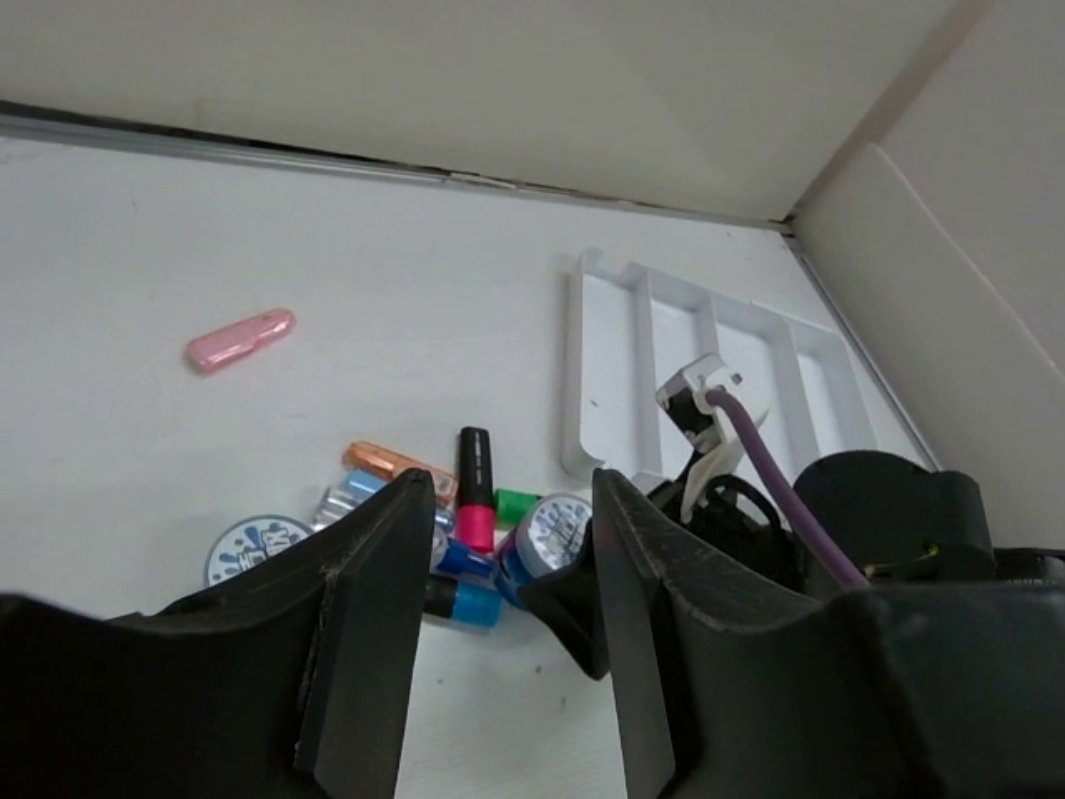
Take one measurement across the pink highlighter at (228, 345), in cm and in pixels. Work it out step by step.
True size ≈ 8.3 cm
Edge pixels: (190, 361), (294, 319)
Size in the image = √((294 - 190)² + (361 - 319)²) = 112 px
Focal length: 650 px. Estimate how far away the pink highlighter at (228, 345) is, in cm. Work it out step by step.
Distance = focal length · true size / size in the image = 650 · 8.3 / 112 = 48.2 cm
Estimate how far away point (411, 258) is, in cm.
61.8
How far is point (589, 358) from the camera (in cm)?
63.7
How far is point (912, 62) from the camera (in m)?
0.807
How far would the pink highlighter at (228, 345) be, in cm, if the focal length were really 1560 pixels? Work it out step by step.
Distance = focal length · true size / size in the image = 1560 · 8.3 / 112 = 115.6 cm
